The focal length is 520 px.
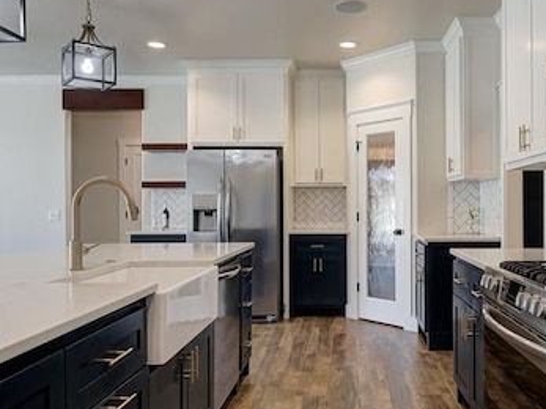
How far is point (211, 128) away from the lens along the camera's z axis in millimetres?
5732

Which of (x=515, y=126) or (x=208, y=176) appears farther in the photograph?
(x=208, y=176)

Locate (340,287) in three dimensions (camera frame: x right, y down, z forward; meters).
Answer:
(0.72, 0.87, 5.43)

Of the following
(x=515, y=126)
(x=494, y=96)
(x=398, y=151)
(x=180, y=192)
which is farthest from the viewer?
(x=180, y=192)

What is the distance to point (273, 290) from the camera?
5373 mm

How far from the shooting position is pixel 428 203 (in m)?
4.67

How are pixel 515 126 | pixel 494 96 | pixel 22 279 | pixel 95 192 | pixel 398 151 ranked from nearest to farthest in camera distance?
pixel 22 279 → pixel 515 126 → pixel 494 96 → pixel 398 151 → pixel 95 192

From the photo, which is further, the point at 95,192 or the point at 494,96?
the point at 95,192

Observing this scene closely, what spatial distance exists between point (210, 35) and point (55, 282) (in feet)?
11.3

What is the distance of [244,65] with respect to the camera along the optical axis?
18.5 ft

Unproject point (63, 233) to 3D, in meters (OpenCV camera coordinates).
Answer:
(-2.41, 0.35, 6.60)

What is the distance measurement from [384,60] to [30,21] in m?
3.09

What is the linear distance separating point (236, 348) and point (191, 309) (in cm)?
114

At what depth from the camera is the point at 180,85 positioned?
251 inches

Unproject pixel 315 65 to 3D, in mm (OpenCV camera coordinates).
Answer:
(474, -1494, 5634)

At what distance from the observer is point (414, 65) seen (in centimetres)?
476

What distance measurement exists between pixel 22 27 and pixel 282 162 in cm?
331

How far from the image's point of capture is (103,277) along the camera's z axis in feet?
6.80

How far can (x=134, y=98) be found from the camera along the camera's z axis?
6446 mm

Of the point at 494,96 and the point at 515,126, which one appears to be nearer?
the point at 515,126

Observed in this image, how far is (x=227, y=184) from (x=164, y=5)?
1885 mm

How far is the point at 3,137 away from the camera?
22.0ft

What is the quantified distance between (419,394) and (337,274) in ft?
7.84
